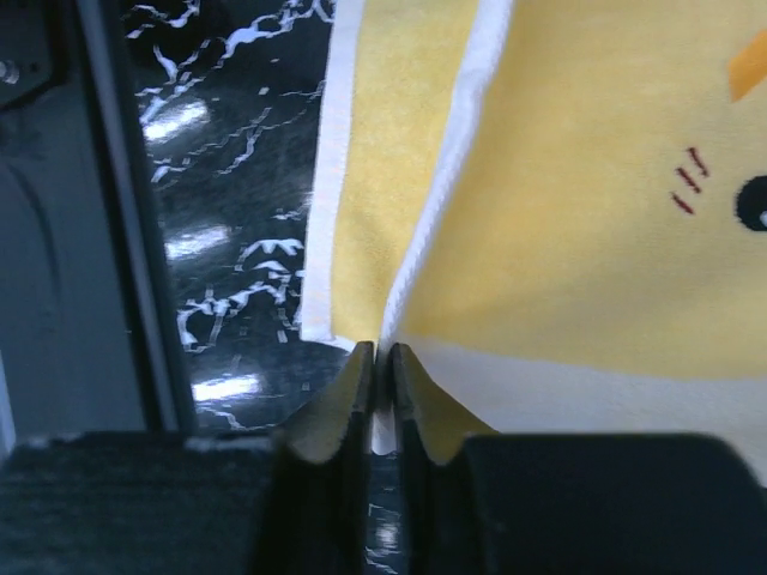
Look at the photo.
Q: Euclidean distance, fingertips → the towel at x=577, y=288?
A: The towel at x=577, y=288 sits 81mm from the gripper's fingertips.
